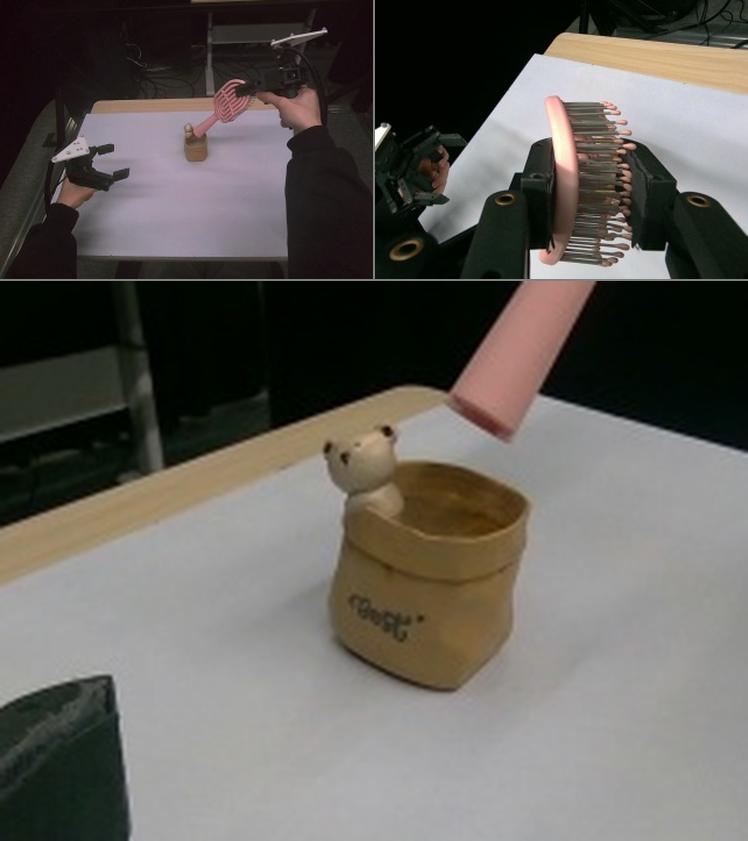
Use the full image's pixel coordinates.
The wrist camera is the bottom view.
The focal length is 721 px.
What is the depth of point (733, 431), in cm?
79.0
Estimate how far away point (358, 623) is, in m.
0.319
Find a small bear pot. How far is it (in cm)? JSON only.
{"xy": [431, 590], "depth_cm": 29.0}
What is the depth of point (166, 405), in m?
2.243
